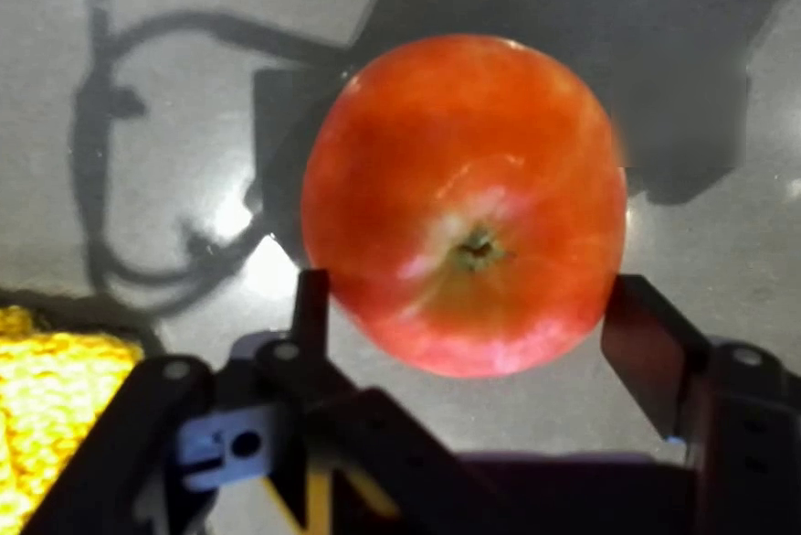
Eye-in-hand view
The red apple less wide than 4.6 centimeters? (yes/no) no
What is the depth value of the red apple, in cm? 13.8
